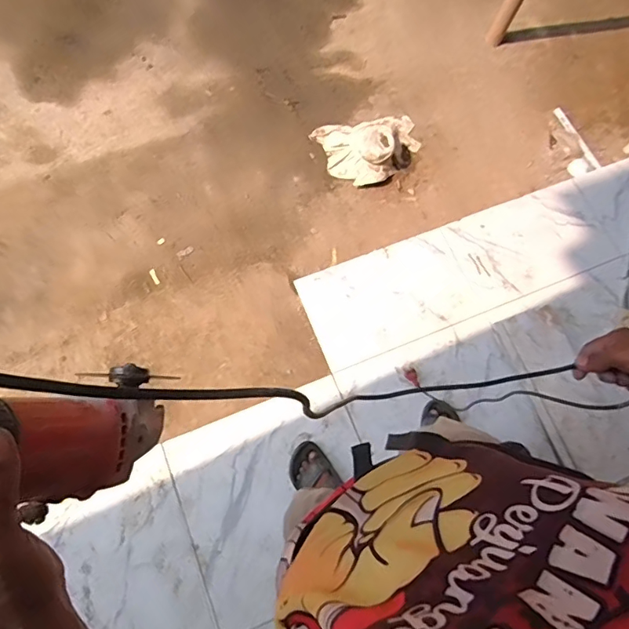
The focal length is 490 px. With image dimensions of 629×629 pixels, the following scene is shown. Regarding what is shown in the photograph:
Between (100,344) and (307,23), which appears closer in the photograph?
(100,344)

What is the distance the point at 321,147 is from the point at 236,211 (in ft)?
1.45

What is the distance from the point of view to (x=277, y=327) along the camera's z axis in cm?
154.8

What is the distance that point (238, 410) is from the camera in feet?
4.50

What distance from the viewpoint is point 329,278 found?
4.845 ft

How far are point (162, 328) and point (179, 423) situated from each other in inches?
13.39

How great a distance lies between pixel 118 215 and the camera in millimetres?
1779

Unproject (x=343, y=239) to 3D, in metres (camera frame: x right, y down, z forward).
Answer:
(0.109, -0.281, 1.813)

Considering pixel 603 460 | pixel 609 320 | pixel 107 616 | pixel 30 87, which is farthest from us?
pixel 30 87

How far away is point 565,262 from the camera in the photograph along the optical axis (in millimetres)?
1584

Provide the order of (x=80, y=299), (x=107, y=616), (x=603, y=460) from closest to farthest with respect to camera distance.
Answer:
(x=107, y=616) < (x=603, y=460) < (x=80, y=299)

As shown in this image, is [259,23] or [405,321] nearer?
[405,321]

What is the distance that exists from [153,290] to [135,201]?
1.210 feet

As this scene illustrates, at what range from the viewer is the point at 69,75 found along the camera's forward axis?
77.73 inches

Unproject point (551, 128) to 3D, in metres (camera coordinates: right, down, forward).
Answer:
(0.985, -0.775, 2.014)

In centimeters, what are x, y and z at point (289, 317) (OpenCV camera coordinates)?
(-8.3, 0.8, 156.7)

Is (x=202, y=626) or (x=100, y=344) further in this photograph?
(x=100, y=344)

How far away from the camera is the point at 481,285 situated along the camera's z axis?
1526 mm

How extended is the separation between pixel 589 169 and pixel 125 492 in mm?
1988

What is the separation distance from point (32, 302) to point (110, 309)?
0.904 ft

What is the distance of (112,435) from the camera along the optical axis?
321mm

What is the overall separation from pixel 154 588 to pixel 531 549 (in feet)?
4.04

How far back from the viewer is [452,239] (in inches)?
61.13
